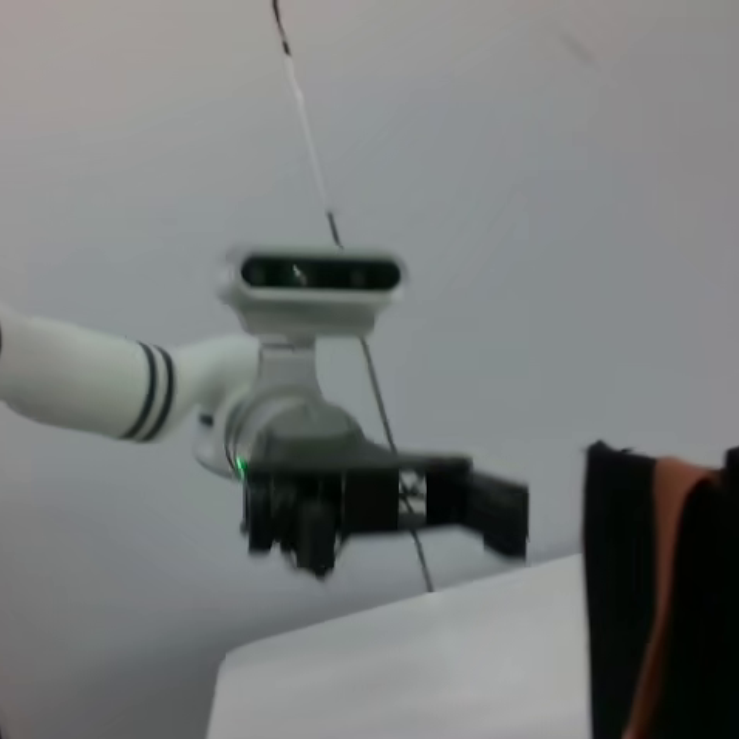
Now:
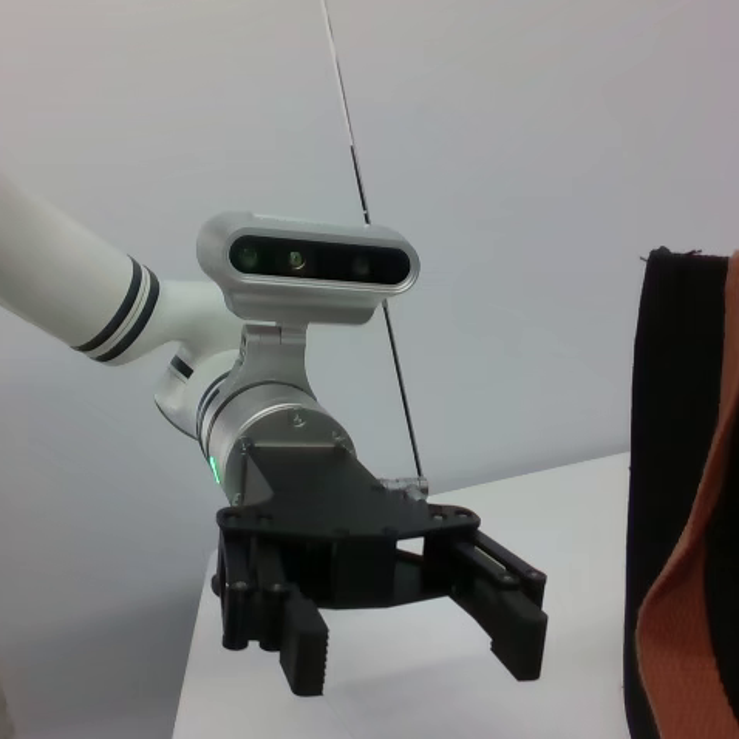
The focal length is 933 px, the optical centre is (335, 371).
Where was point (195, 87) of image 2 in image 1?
[188, 206]
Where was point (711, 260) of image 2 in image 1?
[641, 460]
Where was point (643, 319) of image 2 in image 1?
[588, 502]
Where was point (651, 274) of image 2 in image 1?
[591, 462]
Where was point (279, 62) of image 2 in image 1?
[267, 179]
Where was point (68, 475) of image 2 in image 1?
[81, 583]
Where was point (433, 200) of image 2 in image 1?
[423, 300]
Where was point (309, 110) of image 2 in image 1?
[299, 222]
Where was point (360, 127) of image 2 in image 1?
[349, 235]
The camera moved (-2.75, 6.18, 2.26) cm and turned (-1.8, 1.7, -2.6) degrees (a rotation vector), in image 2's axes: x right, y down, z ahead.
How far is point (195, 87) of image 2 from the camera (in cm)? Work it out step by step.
Same point in image 1: (188, 206)
Lens distortion: small
Without the rotation = (188, 206) rotated by (1.8, -1.7, 2.6) degrees = (167, 167)
Disparity in y = 167 - 87 = 80 px
Pixels from centre = 167 - 371 = -204 px
Depth = (focal length * move down - pixels from centre * move ahead) / disparity = (933 * 6.18 - (-204) * 2.26) / 80 = (5765.94 - (-461.04)) / 80 = 6226.98 / 80 = 77.8 cm
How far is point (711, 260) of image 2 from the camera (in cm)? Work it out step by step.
Same point in image 1: (641, 460)
Lens distortion: small
Without the rotation = (641, 460) rotated by (1.8, -1.7, 2.6) degrees = (606, 443)
Disparity in y = 443 - 260 = 183 px
Pixels from centre = 443 - 371 = 72 px
Depth = (focal length * move down - pixels from centre * move ahead) / disparity = (933 * 6.18 - 72 * 2.26) / 183 = (5765.94 - 162.72) / 183 = 5603.22 / 183 = 30.6 cm
